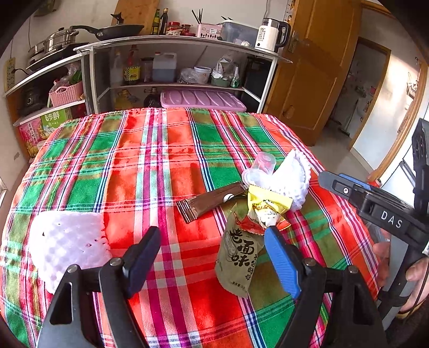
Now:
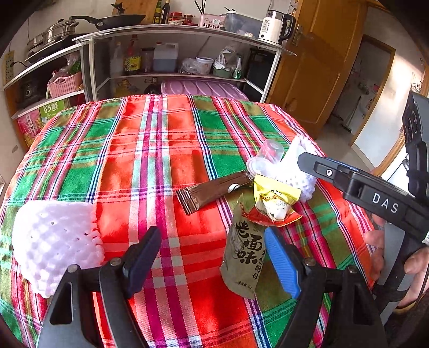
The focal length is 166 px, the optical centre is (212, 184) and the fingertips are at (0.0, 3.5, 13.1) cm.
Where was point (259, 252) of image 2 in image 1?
[251, 255]
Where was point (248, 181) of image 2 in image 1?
[242, 191]
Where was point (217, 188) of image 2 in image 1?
[214, 198]
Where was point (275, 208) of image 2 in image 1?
[266, 217]
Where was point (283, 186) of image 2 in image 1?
[276, 196]
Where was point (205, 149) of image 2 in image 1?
[202, 162]
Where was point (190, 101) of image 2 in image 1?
[188, 115]
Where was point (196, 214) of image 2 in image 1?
[194, 223]
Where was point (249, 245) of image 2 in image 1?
[242, 250]
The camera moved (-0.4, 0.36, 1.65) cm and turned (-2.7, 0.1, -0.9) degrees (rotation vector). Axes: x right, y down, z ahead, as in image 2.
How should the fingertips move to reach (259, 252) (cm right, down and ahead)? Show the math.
In image 1: (251, 255)
Lens distortion: small
Corrected for the turn = (251, 255) rotated by (2.7, -0.1, 0.9) degrees = (249, 246)
Shift in x = 249 − 259 = -10 px
Pixels from centre = 249 − 212 = 37 px
Depth = (focal length × move right − pixels from centre × move ahead) / shift = (166 × (-0.4) − 37 × 1.65) / (-10) = (-66.4 − 61.05) / (-10) = -127.45 / (-10) = 12.7 cm
Right of the camera ≈ 4.0 cm
Down from the camera ≈ 5.7 cm
Offset = (right, down, depth) − fingertips = (4.0, 5.7, 12.7) − (0.0, 3.5, 13.1) = (4.0, 2.2, -0.4) cm
Between the fingers? no
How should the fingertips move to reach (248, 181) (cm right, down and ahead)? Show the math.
In image 1: (242, 191)
Lens distortion: small
Corrected for the turn = (242, 191) rotated by (2.7, -0.1, 0.9) degrees = (242, 184)
Shift in x = 242 − 248 = -6 px, too small to triangulate
Estimated depth ≈ 17.2 cm
Right of the camera = (x − centre x) × depth / focal length = (248 − 212) × 17.2 / 166 = 3.7 cm
Down from the camera = (y − centre y) × depth / focal length = (181 − 184) × 17.2 / 166 = -0.3 cm
Offset = (right, down, depth) − fingertips = (3.7, -0.3, 17.2) − (0.0, 3.5, 13.1) = (3.7, -3.8, 4.1) cm
Between the fingers? no
